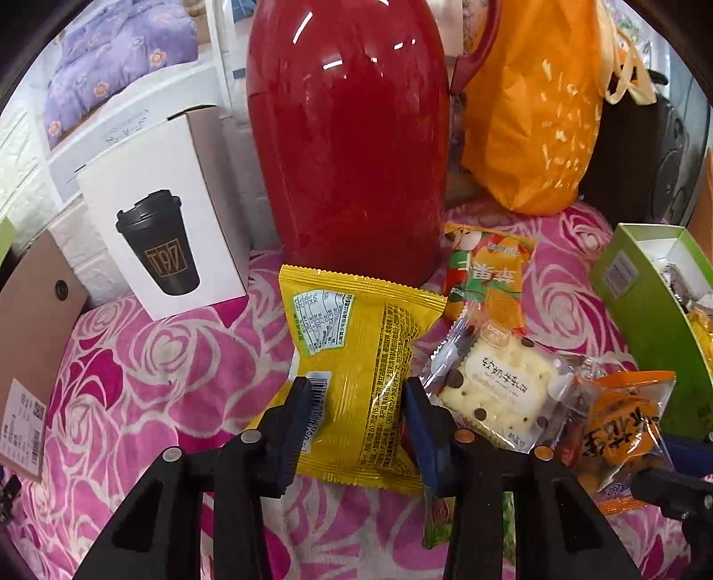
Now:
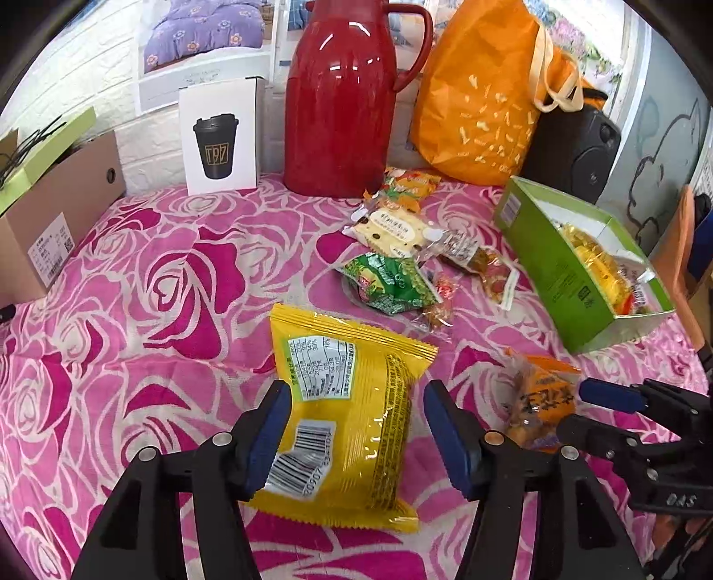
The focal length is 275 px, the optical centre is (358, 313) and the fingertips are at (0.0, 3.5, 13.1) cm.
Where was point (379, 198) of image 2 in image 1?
[468, 311]
